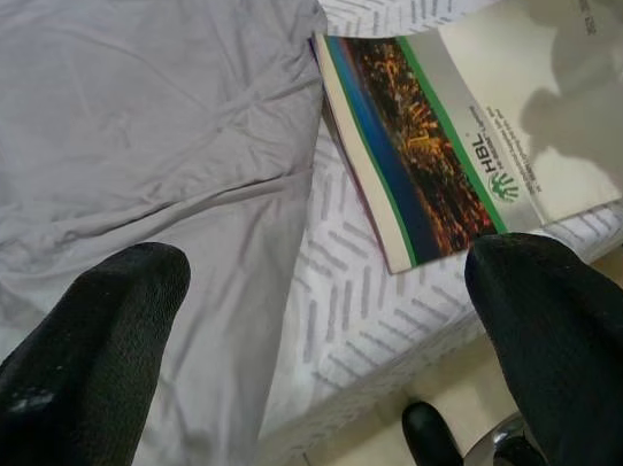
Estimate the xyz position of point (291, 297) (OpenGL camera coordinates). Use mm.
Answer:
(-13, -43, -310)

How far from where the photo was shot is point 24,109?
312 mm

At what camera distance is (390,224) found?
0.34 m

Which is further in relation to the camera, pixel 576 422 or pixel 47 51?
pixel 47 51

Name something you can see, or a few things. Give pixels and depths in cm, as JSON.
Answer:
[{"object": "booklet", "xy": [475, 115], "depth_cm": 39.9}]

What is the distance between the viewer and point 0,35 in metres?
0.34

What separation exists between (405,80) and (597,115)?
0.18m

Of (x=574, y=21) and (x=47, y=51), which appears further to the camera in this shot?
(x=574, y=21)

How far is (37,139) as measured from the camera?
0.30 metres

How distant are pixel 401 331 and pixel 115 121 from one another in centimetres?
24.8

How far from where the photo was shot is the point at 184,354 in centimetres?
24.2

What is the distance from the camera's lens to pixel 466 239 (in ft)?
1.16

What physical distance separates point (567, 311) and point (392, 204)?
27.8 centimetres

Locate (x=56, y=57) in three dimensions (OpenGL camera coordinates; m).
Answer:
(-0.193, 0.133, -0.338)

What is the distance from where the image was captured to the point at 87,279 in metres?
0.08

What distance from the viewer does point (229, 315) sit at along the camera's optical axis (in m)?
0.26

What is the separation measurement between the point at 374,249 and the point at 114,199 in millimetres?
178

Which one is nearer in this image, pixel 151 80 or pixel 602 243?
pixel 151 80
